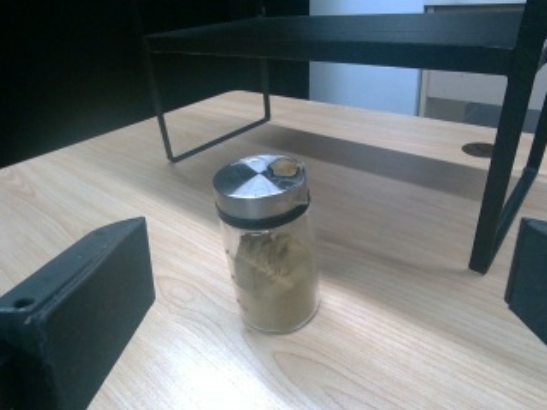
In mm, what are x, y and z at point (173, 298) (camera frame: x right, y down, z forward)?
(-96, 90, 366)

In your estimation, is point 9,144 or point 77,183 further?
point 9,144

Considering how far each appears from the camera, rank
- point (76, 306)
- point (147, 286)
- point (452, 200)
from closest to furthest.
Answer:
1. point (76, 306)
2. point (147, 286)
3. point (452, 200)

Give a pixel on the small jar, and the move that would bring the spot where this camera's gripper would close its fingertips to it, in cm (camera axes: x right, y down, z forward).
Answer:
(269,257), offset (-1.8, 3.3, 17.0)

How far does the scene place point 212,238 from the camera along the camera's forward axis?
0.448 m

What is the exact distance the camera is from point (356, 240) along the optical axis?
41.2 centimetres

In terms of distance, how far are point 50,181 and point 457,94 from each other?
1612mm

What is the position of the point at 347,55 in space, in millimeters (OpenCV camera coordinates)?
(70, -141, 345)

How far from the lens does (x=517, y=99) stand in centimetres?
26.4

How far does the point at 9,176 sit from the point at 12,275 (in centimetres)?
33.9

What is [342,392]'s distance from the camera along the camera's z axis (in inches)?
10.30

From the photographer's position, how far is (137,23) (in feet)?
1.893

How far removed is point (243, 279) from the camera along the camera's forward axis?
0.297 meters

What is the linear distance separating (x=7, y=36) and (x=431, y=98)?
1.622 metres

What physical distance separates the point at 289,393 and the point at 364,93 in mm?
1840

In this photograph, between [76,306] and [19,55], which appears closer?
[76,306]

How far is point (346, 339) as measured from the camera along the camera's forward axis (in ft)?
0.986

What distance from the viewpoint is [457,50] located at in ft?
0.909
